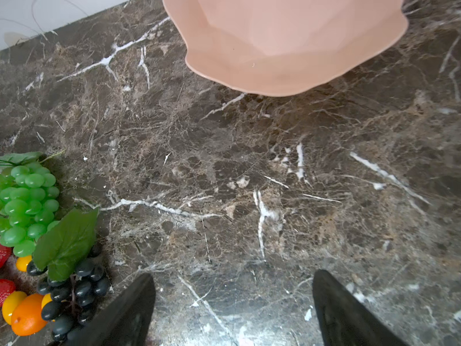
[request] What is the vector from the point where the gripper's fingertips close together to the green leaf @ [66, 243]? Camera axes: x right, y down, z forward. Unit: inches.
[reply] (-6.8, 0.8, 4.2)
